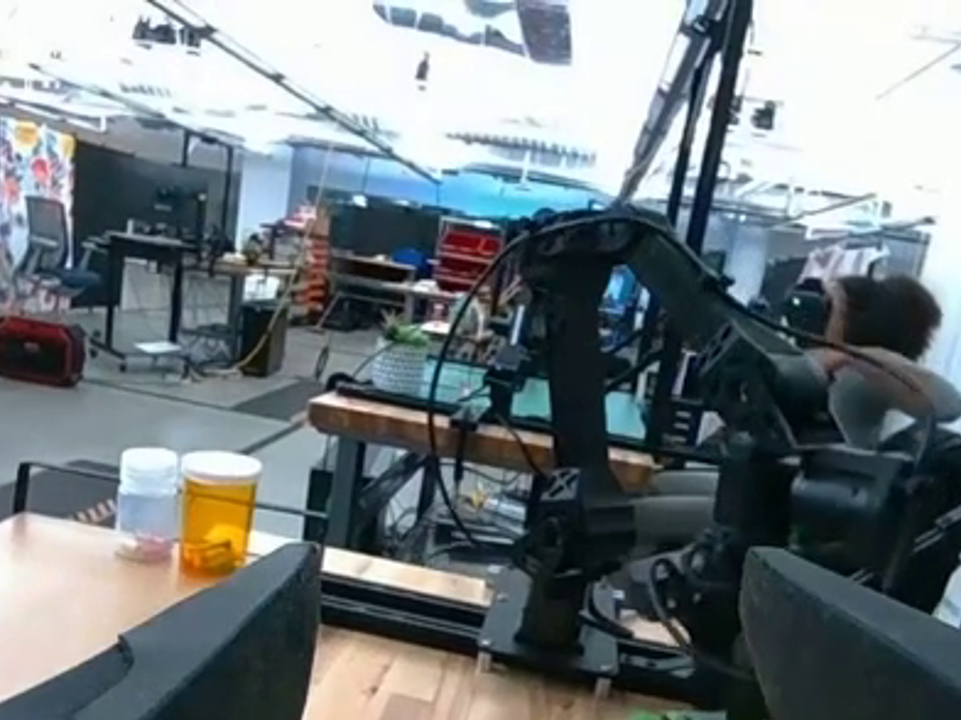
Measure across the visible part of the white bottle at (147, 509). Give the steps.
Physical size ~ 6.9 cm
Edge pixels: (147, 449), (147, 562)
Apparent size = 562 - 449 = 113 px
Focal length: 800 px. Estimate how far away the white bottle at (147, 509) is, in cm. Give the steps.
Depth = focal length * physical size / apparent size = 800 * 6.9 / 113 = 48.8 cm
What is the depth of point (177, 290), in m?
5.645
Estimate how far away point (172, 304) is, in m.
5.680
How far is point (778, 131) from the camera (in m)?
4.835
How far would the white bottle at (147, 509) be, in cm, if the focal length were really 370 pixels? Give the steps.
Depth = focal length * physical size / apparent size = 370 * 6.9 / 113 = 22.6 cm
